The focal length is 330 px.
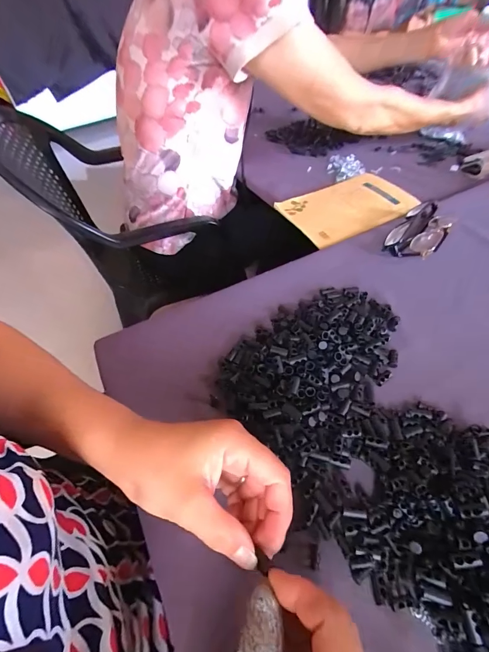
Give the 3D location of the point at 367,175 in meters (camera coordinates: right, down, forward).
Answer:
(0.231, -0.283, 0.615)

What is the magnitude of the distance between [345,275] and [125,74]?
471mm

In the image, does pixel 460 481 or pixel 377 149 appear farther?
pixel 377 149

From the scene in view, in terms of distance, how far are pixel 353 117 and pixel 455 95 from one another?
11.61 inches

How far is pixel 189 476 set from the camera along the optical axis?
0.205 meters

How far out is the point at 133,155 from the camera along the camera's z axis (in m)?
0.611

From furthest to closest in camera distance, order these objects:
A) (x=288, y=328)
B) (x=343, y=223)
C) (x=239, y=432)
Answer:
(x=343, y=223), (x=288, y=328), (x=239, y=432)

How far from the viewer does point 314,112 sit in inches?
22.41

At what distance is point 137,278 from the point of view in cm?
75.4

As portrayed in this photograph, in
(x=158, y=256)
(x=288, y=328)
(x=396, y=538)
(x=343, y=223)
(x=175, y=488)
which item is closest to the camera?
(x=175, y=488)

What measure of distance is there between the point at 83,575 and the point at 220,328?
0.246 metres

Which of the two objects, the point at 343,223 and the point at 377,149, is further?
the point at 377,149

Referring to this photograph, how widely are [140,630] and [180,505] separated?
0.130m

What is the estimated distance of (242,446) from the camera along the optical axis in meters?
0.215

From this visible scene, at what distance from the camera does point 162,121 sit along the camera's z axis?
556mm

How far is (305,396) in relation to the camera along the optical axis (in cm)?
31.4

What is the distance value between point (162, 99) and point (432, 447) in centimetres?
61.1

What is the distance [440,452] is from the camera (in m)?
0.281

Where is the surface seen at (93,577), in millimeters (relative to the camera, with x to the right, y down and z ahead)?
(-102, 171, 222)

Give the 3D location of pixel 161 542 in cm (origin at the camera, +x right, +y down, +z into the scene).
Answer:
(-6.3, 16.4, 24.8)

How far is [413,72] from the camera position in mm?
1073

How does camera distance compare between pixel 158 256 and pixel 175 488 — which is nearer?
pixel 175 488

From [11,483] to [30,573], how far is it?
0.146 ft
